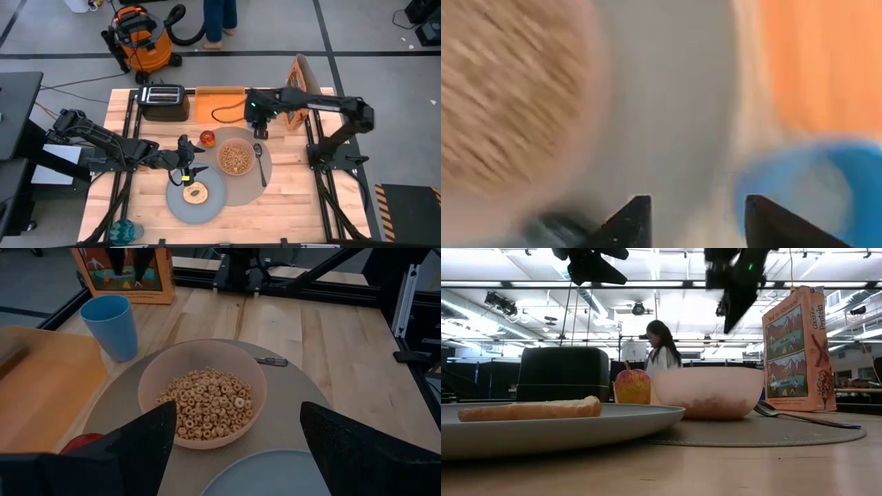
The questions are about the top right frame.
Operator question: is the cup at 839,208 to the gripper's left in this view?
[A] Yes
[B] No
[B] No
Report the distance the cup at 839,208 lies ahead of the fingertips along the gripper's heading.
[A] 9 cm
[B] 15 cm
[B] 15 cm
